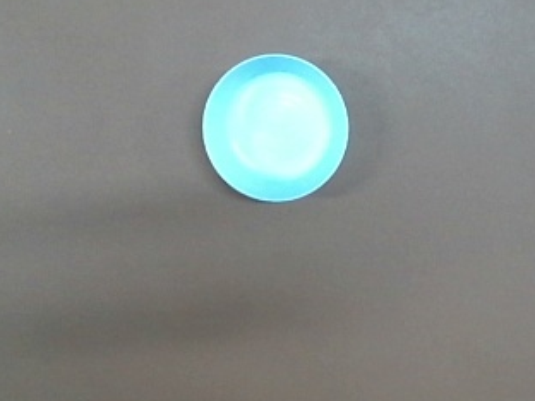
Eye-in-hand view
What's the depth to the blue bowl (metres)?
0.583 m
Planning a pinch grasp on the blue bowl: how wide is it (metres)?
0.125 m
